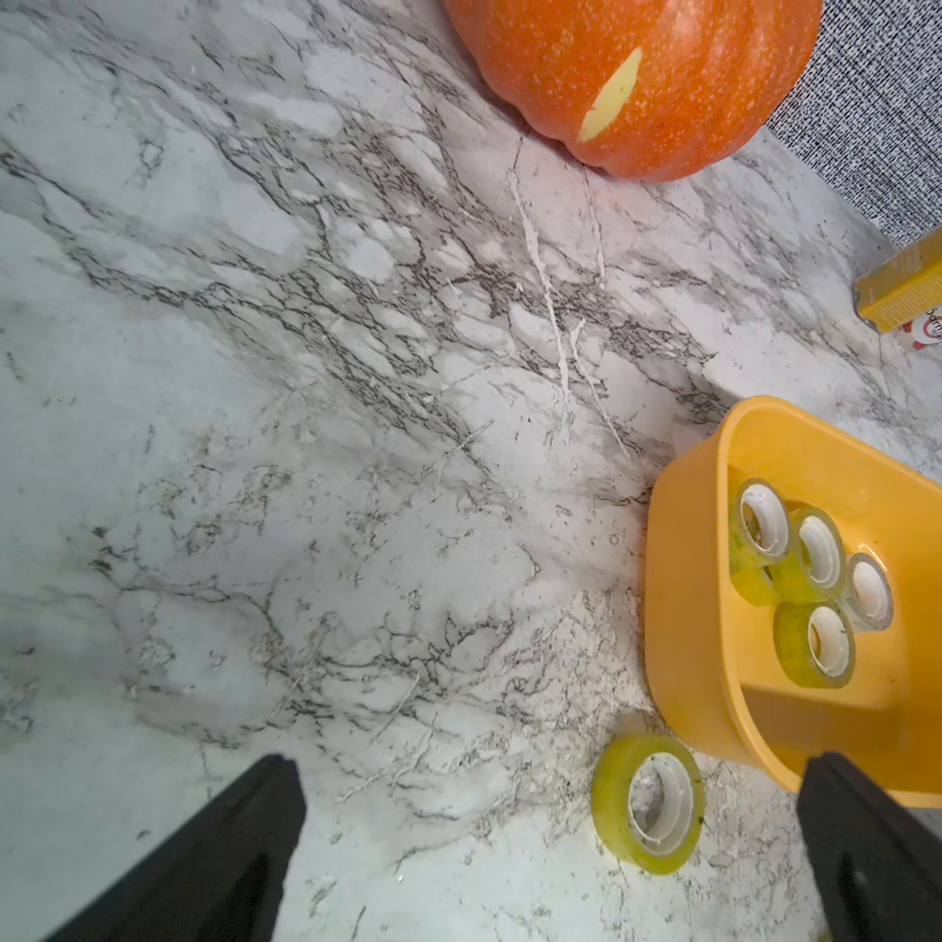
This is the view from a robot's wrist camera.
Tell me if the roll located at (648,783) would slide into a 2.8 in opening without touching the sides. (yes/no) yes
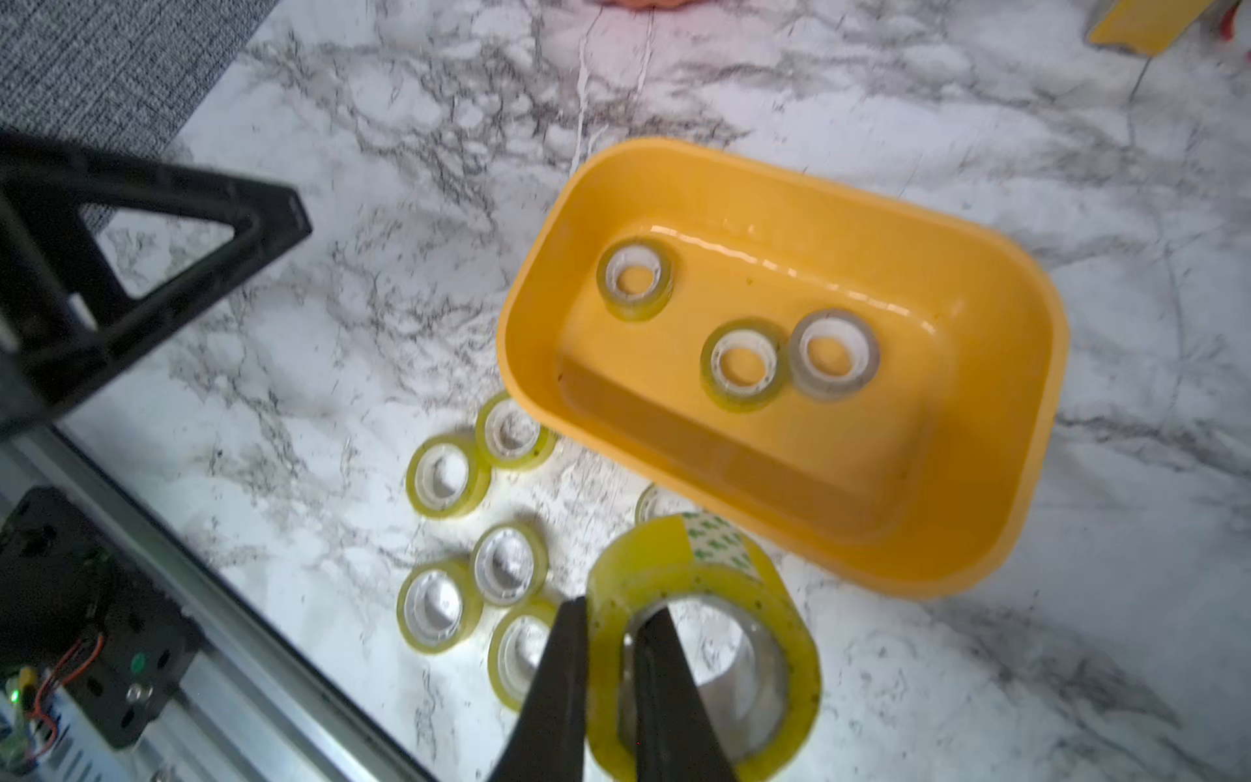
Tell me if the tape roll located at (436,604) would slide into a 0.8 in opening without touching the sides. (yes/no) no
